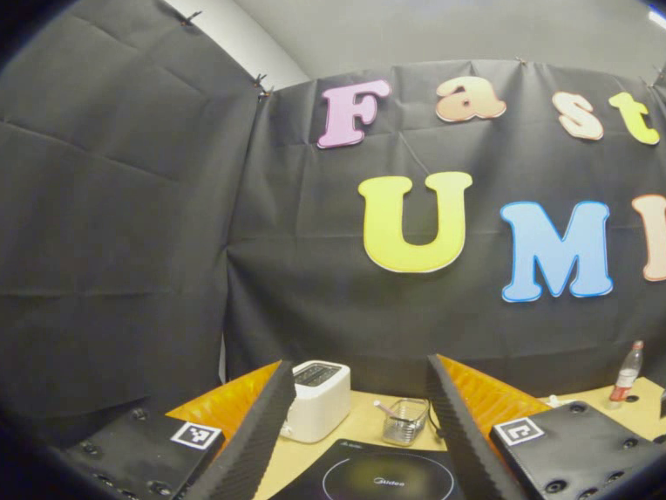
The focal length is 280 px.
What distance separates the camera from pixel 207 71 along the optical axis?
38.26 inches

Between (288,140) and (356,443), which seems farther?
(288,140)

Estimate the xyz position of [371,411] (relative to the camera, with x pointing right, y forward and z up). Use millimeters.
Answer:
(103, 682, -536)

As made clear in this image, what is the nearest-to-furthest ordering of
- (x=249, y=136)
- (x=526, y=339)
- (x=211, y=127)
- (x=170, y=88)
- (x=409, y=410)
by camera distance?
1. (x=409, y=410)
2. (x=526, y=339)
3. (x=170, y=88)
4. (x=211, y=127)
5. (x=249, y=136)

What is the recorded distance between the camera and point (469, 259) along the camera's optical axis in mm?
744

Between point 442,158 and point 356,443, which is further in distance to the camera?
point 442,158

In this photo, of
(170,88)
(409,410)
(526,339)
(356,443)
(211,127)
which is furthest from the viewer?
(211,127)

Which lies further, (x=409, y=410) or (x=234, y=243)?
(x=234, y=243)

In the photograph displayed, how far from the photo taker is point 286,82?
216.0 centimetres

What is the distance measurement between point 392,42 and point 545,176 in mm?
2352

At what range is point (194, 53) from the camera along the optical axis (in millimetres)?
873

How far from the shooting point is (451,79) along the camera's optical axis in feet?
2.940

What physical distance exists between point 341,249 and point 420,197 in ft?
1.038

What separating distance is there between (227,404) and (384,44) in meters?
3.036

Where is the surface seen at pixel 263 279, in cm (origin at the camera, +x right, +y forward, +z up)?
(-25.0, 97.6, -12.2)

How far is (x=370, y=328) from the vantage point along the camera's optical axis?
0.829 m

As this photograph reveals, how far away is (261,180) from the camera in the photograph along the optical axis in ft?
3.555

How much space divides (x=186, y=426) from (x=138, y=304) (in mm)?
788

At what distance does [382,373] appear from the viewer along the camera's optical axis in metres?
0.799

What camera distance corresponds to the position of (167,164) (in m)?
0.807

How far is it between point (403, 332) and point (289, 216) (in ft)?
1.952

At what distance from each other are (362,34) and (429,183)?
2368 millimetres

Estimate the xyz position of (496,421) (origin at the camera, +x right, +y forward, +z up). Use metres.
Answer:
(0.059, 0.072, -0.074)
